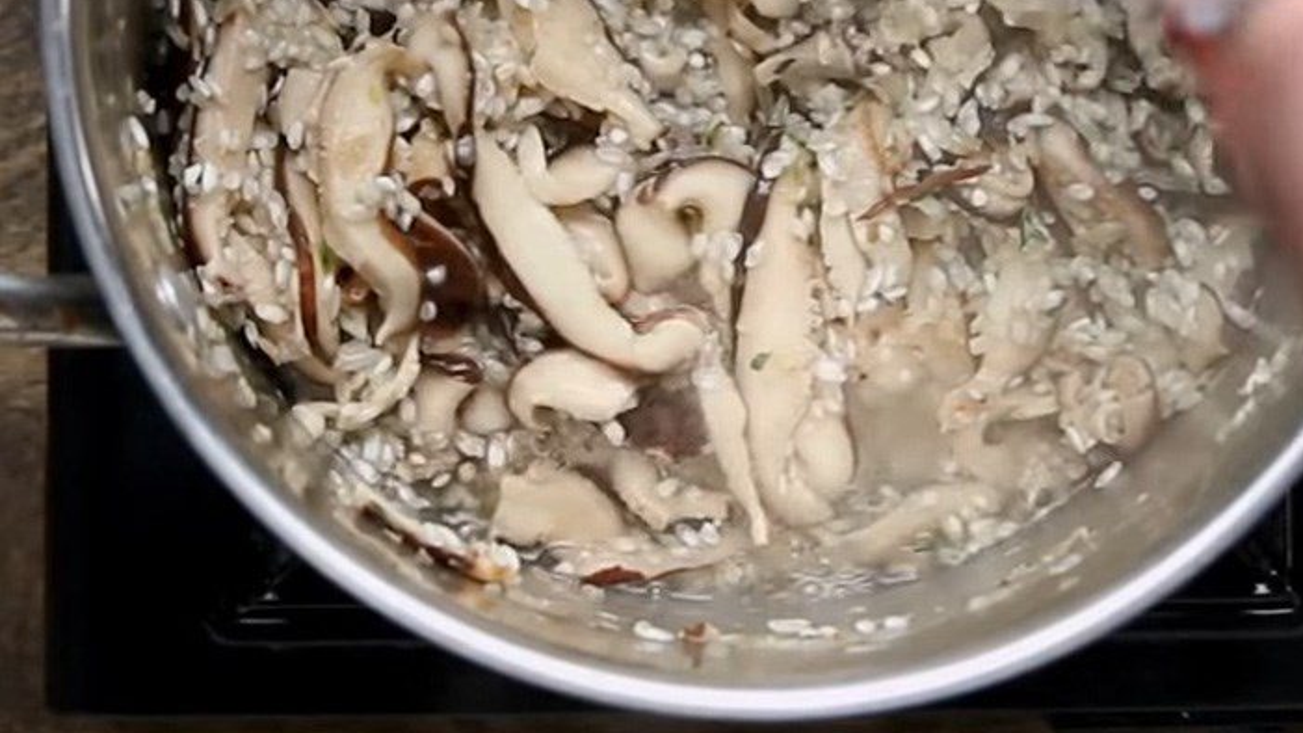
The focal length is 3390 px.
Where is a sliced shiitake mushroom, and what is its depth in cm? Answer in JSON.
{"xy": [355, 175], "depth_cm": 62.9}
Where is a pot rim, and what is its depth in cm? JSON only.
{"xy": [97, 214], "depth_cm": 55.7}
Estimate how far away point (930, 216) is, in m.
0.646
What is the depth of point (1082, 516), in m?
0.622
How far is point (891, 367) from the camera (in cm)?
64.2
